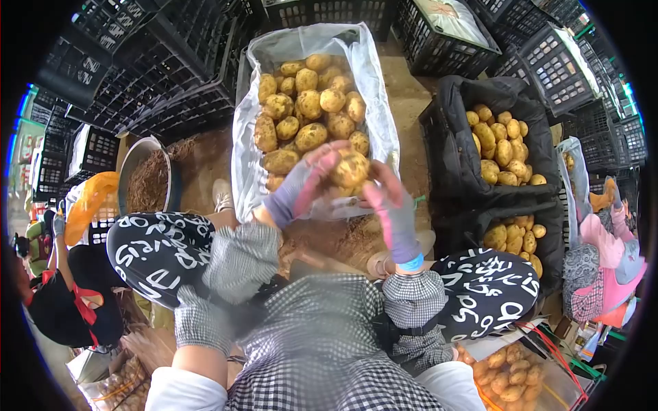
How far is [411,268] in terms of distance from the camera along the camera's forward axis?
12.52 inches

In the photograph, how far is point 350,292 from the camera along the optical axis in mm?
407

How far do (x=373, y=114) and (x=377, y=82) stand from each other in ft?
0.280

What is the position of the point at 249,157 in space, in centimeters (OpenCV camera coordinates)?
(-19.8, -12.5, 46.3)

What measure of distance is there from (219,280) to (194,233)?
0.187 meters

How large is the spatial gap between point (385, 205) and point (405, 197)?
1.66 inches

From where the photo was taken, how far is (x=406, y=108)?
28.61 inches

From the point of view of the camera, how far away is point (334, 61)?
51.8 cm

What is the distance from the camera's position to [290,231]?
70.9cm

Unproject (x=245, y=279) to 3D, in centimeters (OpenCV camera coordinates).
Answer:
(-12.4, 9.8, 26.8)

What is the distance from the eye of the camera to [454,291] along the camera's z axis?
13.27 inches

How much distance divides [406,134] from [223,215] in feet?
2.273

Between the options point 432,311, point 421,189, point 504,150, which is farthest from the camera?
point 421,189

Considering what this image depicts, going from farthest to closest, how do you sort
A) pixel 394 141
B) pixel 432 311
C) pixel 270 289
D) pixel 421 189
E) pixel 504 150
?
pixel 421 189 > pixel 504 150 > pixel 394 141 > pixel 270 289 > pixel 432 311

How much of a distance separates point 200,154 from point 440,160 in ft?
2.942

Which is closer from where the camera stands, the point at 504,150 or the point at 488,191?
the point at 488,191

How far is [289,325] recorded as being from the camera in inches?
12.99

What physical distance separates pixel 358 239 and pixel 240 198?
41.9cm

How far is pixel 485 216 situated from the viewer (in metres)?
0.418

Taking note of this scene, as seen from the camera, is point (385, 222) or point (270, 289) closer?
point (385, 222)

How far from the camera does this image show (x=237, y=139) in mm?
419

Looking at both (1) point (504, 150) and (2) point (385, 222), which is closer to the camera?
(2) point (385, 222)

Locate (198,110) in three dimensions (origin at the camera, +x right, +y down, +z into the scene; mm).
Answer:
(-461, -343, 558)
